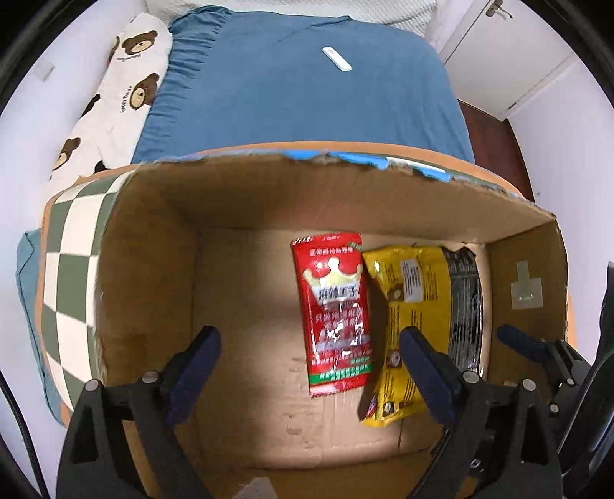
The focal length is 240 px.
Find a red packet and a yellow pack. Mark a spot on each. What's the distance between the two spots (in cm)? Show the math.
Red packet: pixel (329, 267), depth ≈ 19.5 cm
Yellow pack: pixel (412, 278), depth ≈ 17.6 cm
Difference in the image plane ≈ 6.6 cm
Depth difference = 19.5 − 17.6 = 1.9 cm
Total distance = √(difference in the image plane² + depth difference²) = √(6.6² + 1.9²) = 6.9 cm
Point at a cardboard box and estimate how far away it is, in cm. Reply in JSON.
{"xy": [192, 240], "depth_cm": 18.6}
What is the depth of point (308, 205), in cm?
15.4
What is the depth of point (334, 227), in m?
0.194
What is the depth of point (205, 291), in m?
0.189
